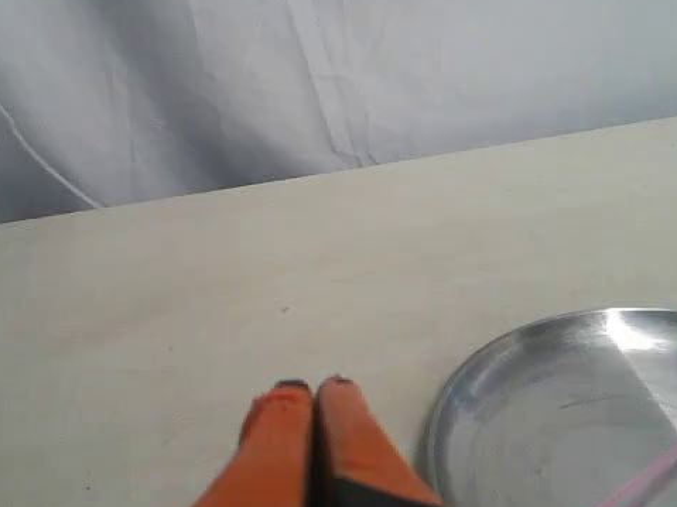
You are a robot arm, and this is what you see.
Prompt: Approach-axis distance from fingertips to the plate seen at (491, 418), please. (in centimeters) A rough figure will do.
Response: Roughly 21cm.

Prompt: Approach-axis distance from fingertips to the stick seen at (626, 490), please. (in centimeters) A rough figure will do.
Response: Roughly 16cm.

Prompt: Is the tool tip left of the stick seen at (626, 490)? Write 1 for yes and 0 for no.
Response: 1

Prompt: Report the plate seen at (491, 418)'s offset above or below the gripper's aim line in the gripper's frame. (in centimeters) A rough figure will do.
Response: It's 14cm down.

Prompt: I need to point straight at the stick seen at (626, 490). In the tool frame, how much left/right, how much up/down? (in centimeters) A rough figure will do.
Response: It's 15cm right and 15cm down.

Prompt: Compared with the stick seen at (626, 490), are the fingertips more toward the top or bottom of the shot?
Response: The fingertips are nearer the top of the shot than the stick seen at (626, 490).

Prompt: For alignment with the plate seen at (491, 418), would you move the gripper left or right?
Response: For the plate seen at (491, 418), it's right.

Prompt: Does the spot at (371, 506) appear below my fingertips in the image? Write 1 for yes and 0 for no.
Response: 1.

